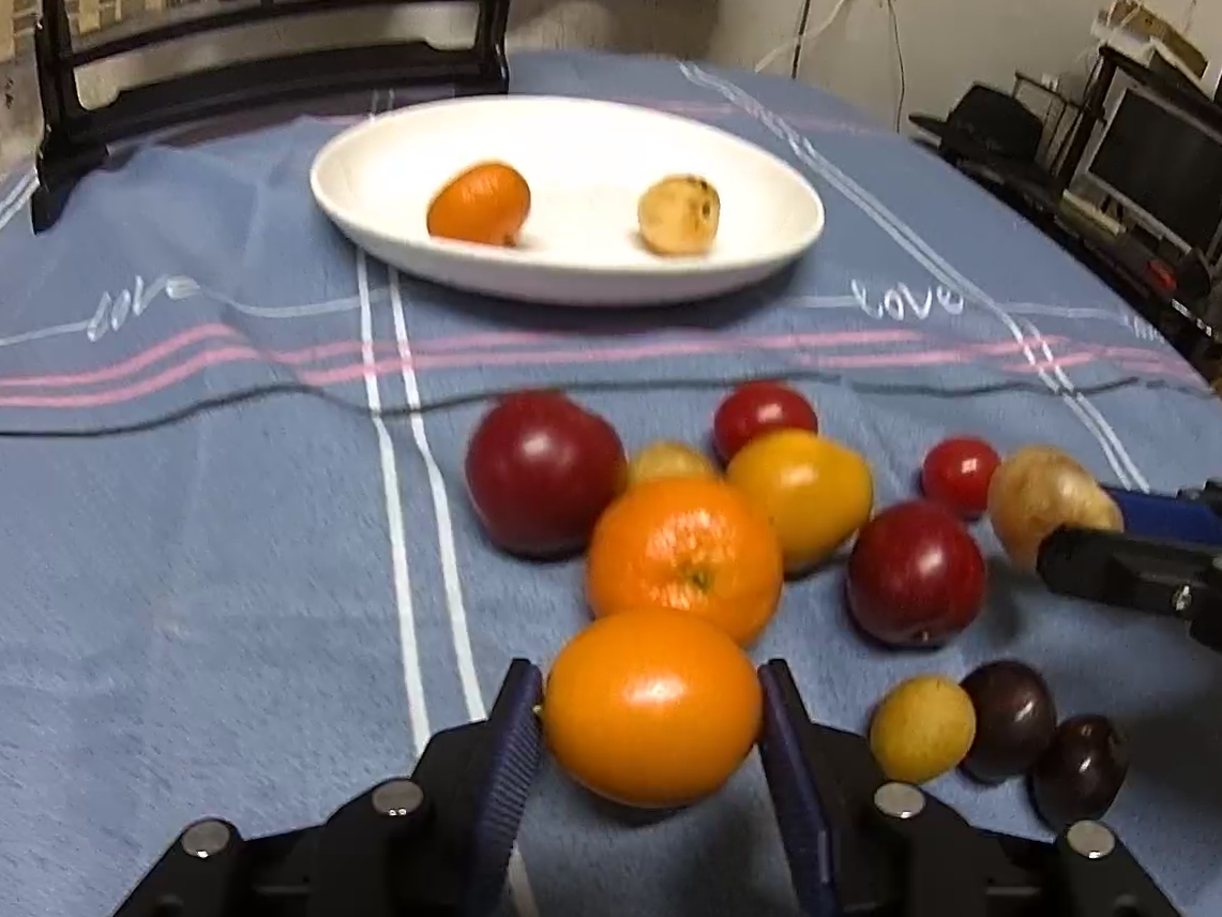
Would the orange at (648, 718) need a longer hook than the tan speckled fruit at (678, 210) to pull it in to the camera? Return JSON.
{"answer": "no"}

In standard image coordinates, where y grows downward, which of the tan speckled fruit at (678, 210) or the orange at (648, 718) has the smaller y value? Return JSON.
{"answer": "the tan speckled fruit"}

